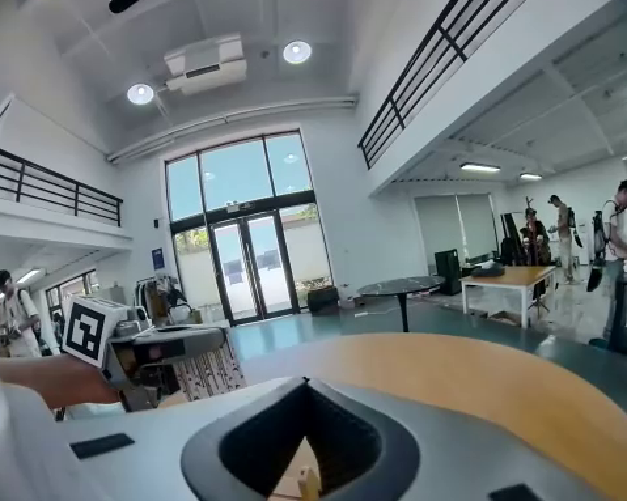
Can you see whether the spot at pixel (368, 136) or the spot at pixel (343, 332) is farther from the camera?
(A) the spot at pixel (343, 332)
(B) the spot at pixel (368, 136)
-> B
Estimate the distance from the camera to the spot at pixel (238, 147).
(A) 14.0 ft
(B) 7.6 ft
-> A
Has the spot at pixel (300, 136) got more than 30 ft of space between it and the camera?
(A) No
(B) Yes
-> A
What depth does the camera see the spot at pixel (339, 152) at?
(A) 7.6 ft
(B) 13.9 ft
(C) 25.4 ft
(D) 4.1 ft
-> B
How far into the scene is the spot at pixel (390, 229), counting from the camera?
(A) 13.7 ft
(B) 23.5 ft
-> A
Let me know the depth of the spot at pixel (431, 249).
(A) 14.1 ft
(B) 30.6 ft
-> A
